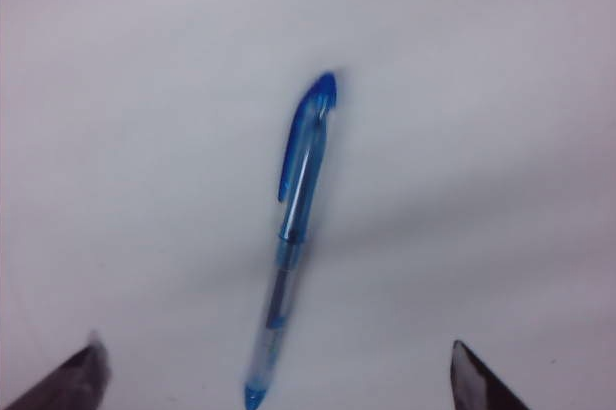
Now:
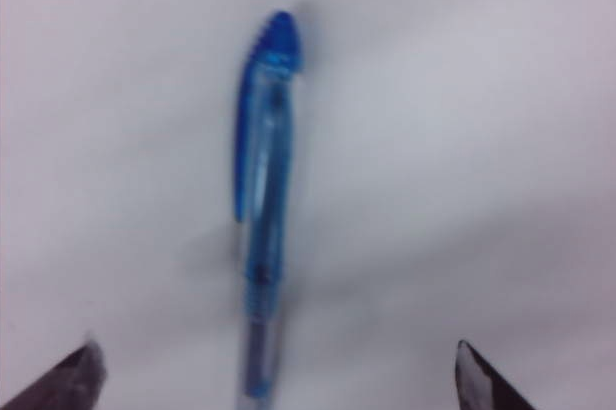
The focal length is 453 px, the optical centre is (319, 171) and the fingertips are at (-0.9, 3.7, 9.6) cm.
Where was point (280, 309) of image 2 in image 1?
[302, 258]
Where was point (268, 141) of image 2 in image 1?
[309, 148]
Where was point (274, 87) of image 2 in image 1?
[317, 115]
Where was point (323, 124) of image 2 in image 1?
[346, 142]
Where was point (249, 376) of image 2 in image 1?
[270, 313]
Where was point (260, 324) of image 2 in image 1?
[285, 271]
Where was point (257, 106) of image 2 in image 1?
[304, 126]
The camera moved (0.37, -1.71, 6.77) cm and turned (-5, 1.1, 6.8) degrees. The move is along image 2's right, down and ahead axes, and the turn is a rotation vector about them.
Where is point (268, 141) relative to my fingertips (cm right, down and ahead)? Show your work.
Match in image 1: (309, 148)
Lens distortion: small
With the camera's turn undone = (309, 148) rotated by (5, -1.1, -6.8) degrees = (295, 110)
Disparity in y = 110 - 141 = -31 px
Pixels from centre = 110 - 171 = -61 px
Depth = (focal length * move down - pixels from centre * move ahead) / disparity = (453 * (-1.71) - (-61) * 6.77) / (-31) = (-774.63 - (-412.97)) / (-31) = -361.66 / (-31) = 11.7 cm
Right of the camera = (x - centre x) * depth / focal length = (268 - 319) * 11.7 / 453 = -1.3 cm
Down from the camera = (y - centre y) * depth / focal length = (141 - 171) * 11.7 / 453 = -0.8 cm
From the fingertips = (right, down, depth) - fingertips = (-1.3, -0.8, 11.7) - (-0.9, 3.7, 9.6) = (-0.4, -4.5, 2.1) cm
Would closing now pinch that exact spot? no
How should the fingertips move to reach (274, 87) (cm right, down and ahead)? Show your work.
Match in image 1: (317, 115)
Lens distortion: small
With the camera's turn undone = (317, 115) rotated by (5, -1.1, -6.8) degrees = (299, 76)
Disparity in x = 299 - 274 = 25 px
Pixels from centre = 299 - 319 = -20 px
Depth = (focal length * move right - pixels from centre * move ahead) / disparity = (453 * 0.37 - (-20) * 6.77) / 25 = (167.61 - (-135.4)) / 25 = 303.01 / 25 = 12.1 cm
Right of the camera = (x - centre x) * depth / focal length = (274 - 319) * 12.1 / 453 = -1.2 cm
Down from the camera = (y - centre y) * depth / focal length = (87 - 171) * 12.1 / 453 = -2.2 cm
From the fingertips = (right, down, depth) - fingertips = (-1.2, -2.2, 12.1) - (-0.9, 3.7, 9.6) = (-0.3, -5.9, 2.5) cm
Would closing now pinch that exact spot? no
